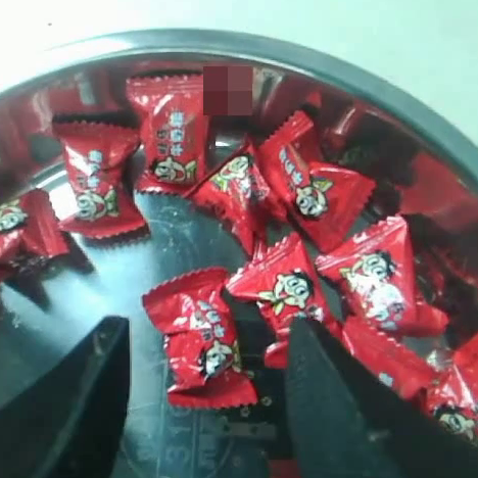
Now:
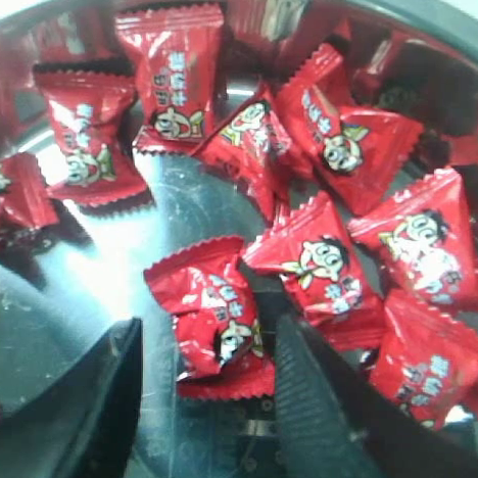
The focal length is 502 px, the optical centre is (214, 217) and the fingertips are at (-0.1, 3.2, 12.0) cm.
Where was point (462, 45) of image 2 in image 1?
[404, 118]
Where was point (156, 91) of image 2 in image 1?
[158, 143]
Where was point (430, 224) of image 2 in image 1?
[381, 262]
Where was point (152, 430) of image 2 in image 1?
[142, 437]
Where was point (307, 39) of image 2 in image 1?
[285, 105]
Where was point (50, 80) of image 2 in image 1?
[66, 129]
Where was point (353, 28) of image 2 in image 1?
[322, 97]
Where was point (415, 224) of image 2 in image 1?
[369, 262]
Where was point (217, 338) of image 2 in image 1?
[203, 355]
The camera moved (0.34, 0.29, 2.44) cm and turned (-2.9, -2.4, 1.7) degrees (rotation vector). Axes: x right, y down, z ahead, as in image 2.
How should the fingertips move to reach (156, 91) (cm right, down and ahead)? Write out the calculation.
In image 1: (158, 143)
Lens distortion: small
Corrected for the turn = (158, 143) rotated by (2.9, 2.4, -1.7) degrees = (176, 119)
Shift in y = 119 - 91 = 28 px
Pixels from centre = 119 - 217 = -98 px
Depth = (focal length × move down - pixels from centre × move ahead) / shift = (502 × 0.29 - (-98) × 2.44) / 28 = (145.58 - (-239.12)) / 28 = 384.7 / 28 = 13.7 cm
Right of the camera = (x - centre x) × depth / focal length = (156 - 214) × 13.7 / 502 = -1.6 cm
Down from the camera = (y - centre y) × depth / focal length = (91 - 217) × 13.7 / 502 = -3.4 cm
From the fingertips = (right, down, depth) - fingertips = (-1.6, -3.4, 13.7) - (-0.1, 3.2, 12.0) = (-1.5, -6.6, 1.7) cm
Between the fingers? no
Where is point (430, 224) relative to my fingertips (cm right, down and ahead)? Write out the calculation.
In image 1: (381, 262)
Lens distortion: small
Corrected for the turn = (381, 262) rotated by (2.9, 2.4, -1.7) degrees = (405, 232)
Shift in x = 405 - 430 = -25 px
Pixels from centre = 405 - 214 = 191 px
Depth = (focal length × move right - pixels from centre × move ahead) / shift = (502 × 0.34 - 191 × 2.44) / (-25) = (170.68 - 466.04) / (-25) = -295.36 / (-25) = 11.8 cm
Right of the camera = (x - centre x) × depth / focal length = (430 - 214) × 11.8 / 502 = 5.1 cm
Down from the camera = (y - centre y) × depth / focal length = (224 - 217) × 11.8 / 502 = 0.2 cm
From the fingertips = (right, down, depth) - fingertips = (5.1, 0.2, 11.8) - (-0.1, 3.2, 12.0) = (5.2, -3.0, -0.2) cm
Between the fingers? no
